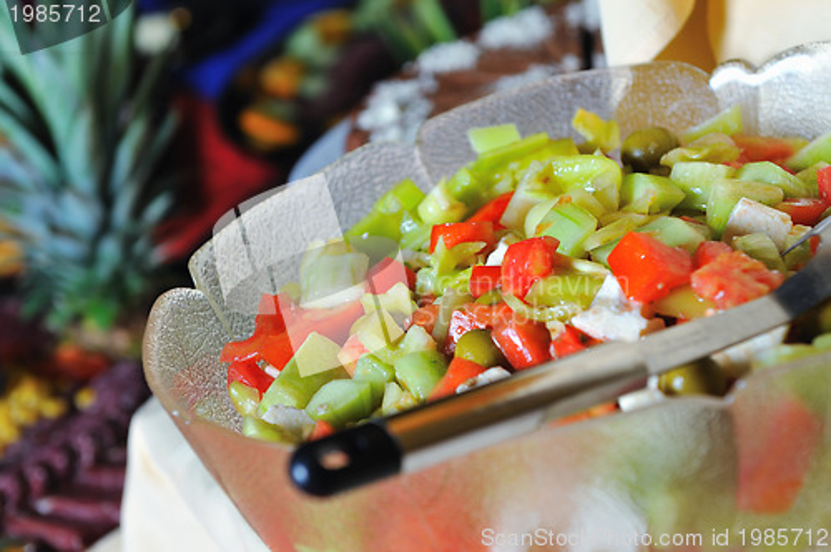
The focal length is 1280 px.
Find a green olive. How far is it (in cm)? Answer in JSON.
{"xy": [693, 379], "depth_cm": 35.8}
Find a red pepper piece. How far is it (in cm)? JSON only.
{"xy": [649, 266], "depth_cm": 39.6}
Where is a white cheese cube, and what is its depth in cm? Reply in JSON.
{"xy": [758, 221], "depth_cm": 42.3}
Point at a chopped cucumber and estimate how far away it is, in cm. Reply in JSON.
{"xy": [298, 386], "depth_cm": 42.8}
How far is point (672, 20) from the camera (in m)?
0.582
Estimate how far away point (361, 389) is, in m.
0.413
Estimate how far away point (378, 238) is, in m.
0.515
